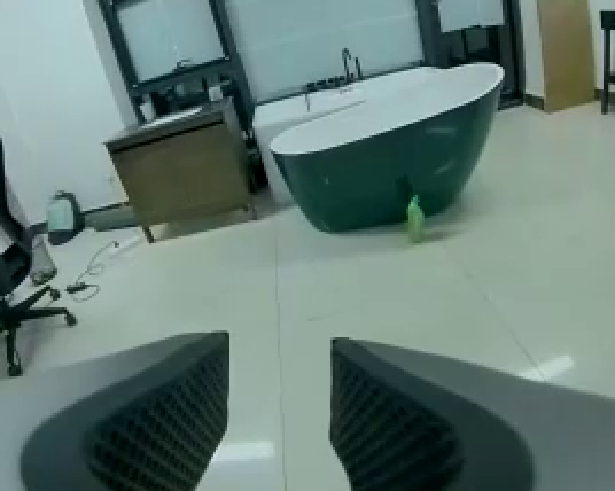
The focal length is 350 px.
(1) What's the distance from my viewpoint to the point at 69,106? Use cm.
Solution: 213.0 cm.
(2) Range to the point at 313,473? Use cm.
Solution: 87.8 cm.
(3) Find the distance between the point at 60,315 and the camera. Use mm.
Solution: 1656 mm.
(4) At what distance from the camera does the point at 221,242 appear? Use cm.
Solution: 199.7 cm.
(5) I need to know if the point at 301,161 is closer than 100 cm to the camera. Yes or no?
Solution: No.
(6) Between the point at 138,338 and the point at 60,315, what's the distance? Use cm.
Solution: 63.9 cm.
